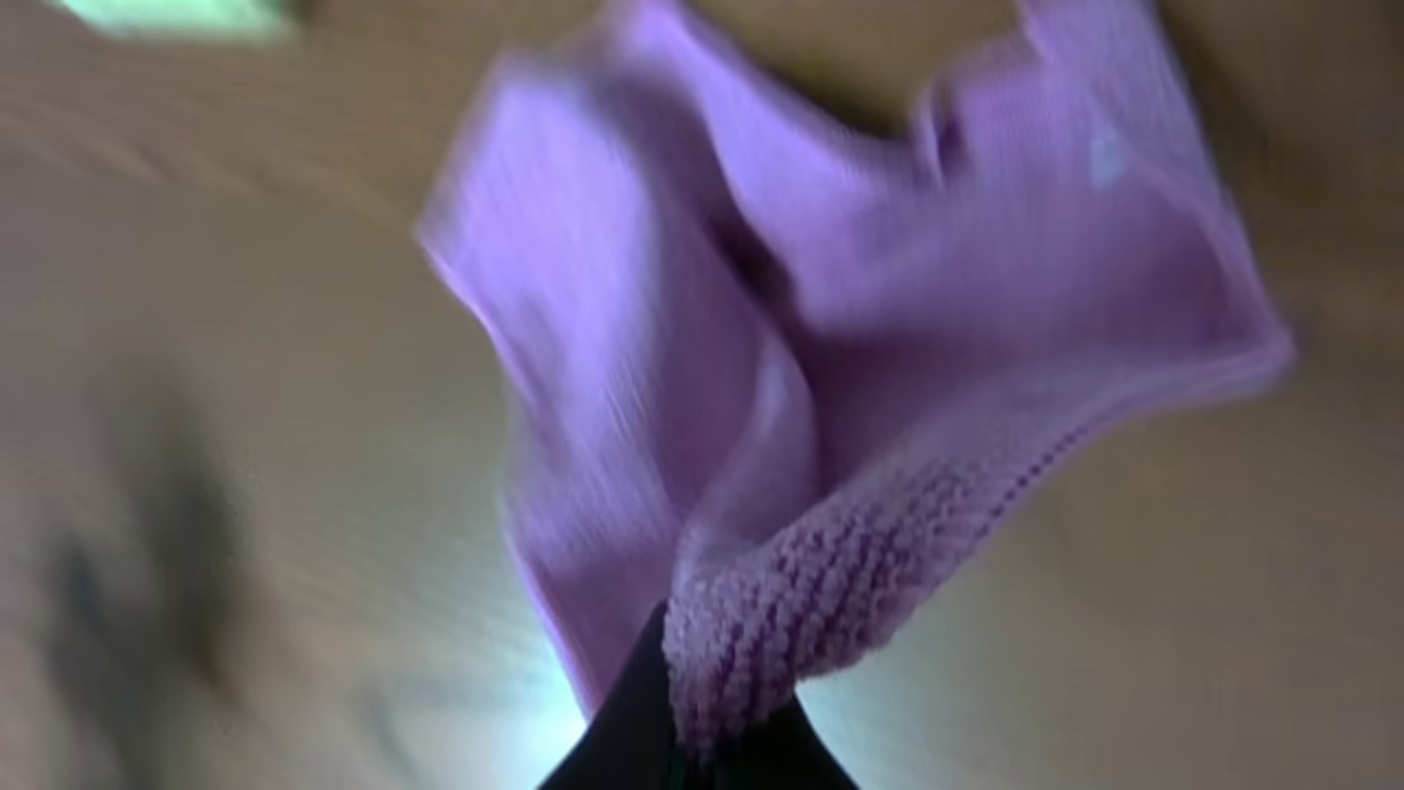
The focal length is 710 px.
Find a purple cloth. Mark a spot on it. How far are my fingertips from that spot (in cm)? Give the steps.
Where the fingertips would meet: pixel (694, 653), depth ≈ 9.5 cm
Purple cloth: pixel (825, 319), depth ≈ 24.1 cm
Forward = object depth - fingertip depth = 24.1 - 9.5 = 14.6 cm
Right of the fingertips ≈ 4.4 cm
Down from the fingertips ≈ -5.9 cm
Distance = sqrt(forward^2 + right^2 + down^2) = sqrt(14.6^2 + 4.4^2 + (-5.9)^2) = 16.4 cm
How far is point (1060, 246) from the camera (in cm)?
21.9
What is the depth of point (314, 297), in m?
0.317
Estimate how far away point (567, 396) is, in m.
0.268
